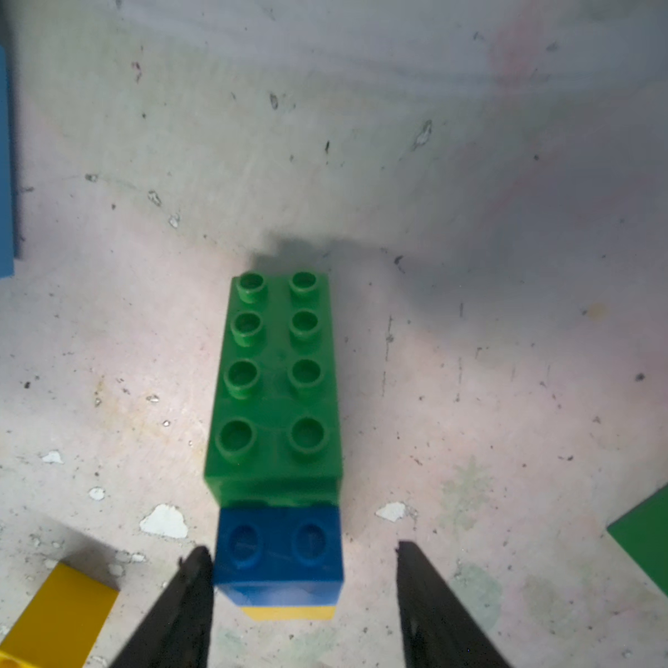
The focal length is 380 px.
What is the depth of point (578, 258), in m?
0.13
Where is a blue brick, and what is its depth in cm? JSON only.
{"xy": [276, 546], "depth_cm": 8.1}
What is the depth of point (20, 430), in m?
0.16
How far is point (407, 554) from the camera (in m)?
0.09
